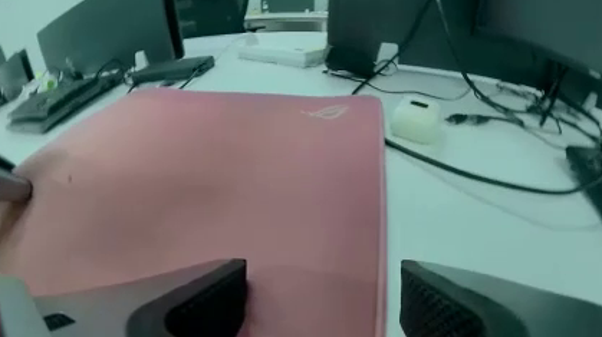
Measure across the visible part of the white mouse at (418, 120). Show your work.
Physical span: about 5.4 cm
Endpoints: (390, 115), (441, 124)
Span in the image = sqrt((441 - 390)^2 + (124 - 115)^2) = 52 px
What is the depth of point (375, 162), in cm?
18.3
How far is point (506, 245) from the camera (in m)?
0.12
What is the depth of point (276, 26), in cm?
256.9
